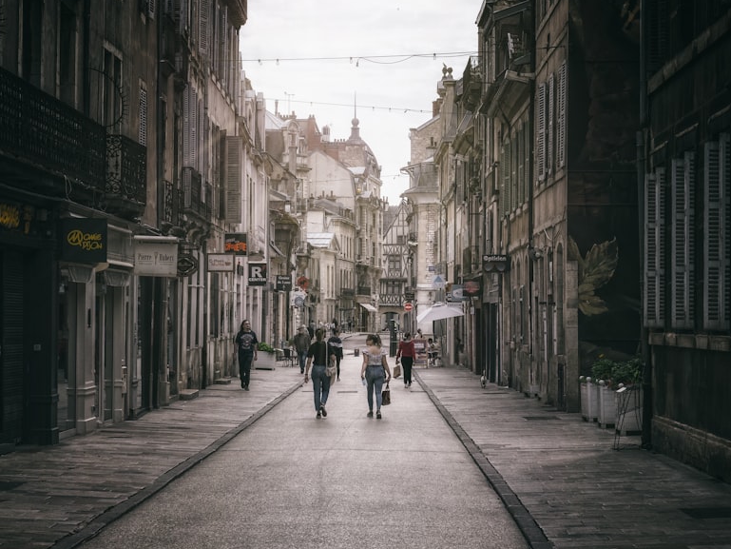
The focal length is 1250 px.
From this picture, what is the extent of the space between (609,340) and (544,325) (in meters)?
3.71

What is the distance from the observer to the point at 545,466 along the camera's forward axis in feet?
51.7

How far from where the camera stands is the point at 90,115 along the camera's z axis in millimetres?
20185

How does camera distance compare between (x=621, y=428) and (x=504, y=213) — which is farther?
(x=504, y=213)

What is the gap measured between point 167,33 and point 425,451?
1279 cm

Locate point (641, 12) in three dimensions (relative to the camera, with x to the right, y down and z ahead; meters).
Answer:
(4.11, -3.90, 18.65)

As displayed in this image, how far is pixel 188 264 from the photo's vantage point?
27.5 metres

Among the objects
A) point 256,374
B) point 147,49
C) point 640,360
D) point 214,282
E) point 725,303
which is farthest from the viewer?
point 256,374

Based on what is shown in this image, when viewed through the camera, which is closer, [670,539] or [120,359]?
[670,539]

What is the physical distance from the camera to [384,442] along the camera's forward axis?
19.0 m

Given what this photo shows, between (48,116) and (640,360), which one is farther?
(640,360)

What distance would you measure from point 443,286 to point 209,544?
49.3 meters

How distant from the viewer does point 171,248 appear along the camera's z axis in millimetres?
22123

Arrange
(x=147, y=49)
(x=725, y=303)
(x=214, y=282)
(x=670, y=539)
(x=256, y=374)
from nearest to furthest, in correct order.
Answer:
(x=670, y=539)
(x=725, y=303)
(x=147, y=49)
(x=214, y=282)
(x=256, y=374)

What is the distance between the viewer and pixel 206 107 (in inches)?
1307

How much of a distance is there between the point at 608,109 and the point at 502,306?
545 inches

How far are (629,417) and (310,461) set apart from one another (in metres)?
6.40

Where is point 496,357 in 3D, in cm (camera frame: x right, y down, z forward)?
(407, 256, 3882)

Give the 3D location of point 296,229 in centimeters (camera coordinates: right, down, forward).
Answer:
(-400, -258, 7234)

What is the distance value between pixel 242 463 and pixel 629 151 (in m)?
11.8

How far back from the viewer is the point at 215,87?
116ft

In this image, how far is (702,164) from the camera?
15.4m

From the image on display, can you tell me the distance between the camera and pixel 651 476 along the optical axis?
14638mm
